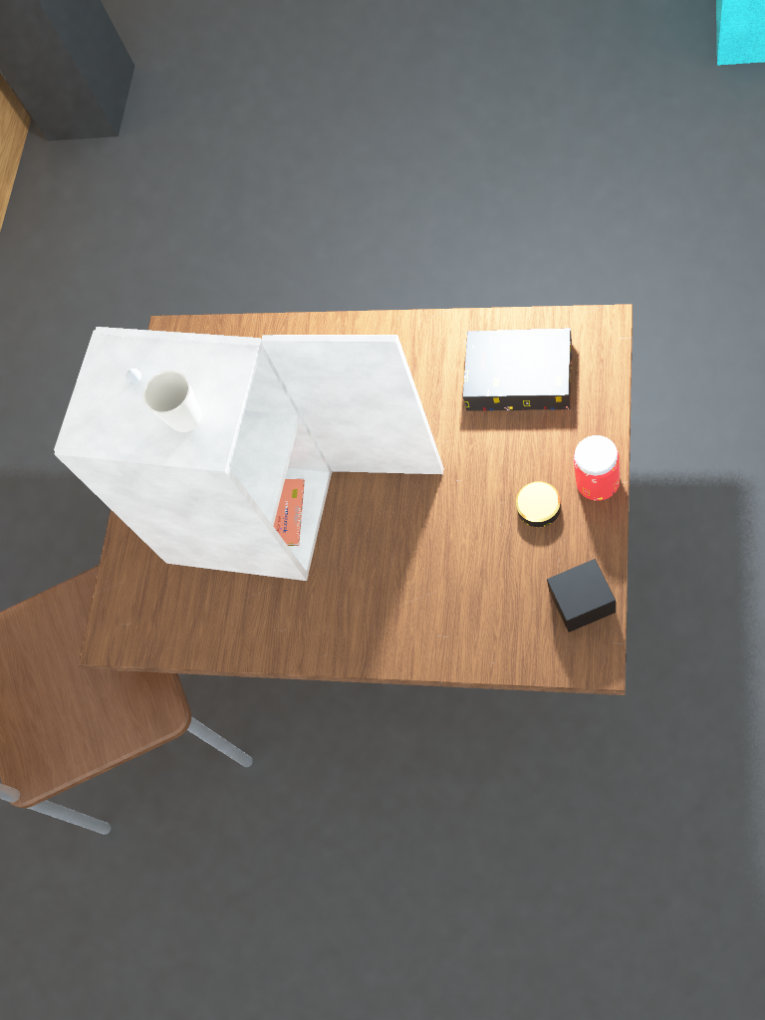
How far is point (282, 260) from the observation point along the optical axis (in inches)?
132.49

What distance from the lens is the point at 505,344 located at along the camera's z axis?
232.9cm

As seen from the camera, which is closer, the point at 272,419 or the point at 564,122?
the point at 272,419

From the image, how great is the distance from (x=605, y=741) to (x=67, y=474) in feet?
5.355

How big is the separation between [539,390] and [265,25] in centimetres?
212.4

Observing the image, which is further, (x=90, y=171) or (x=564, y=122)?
(x=90, y=171)

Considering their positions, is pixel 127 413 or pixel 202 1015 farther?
pixel 202 1015

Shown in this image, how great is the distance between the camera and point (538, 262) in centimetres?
318.7

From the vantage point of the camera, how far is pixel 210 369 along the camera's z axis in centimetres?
190.4

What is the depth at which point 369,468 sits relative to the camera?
7.621ft

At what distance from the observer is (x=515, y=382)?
2.290 m

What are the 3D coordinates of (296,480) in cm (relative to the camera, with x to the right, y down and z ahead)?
(-17.5, -6.0, 234.1)

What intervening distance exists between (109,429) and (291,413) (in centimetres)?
36.5

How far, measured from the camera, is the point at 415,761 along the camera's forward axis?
2703 mm

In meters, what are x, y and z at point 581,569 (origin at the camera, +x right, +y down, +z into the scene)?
(0.362, 0.108, 2.098)

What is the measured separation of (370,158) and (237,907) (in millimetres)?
2145

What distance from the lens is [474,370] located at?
2.319m
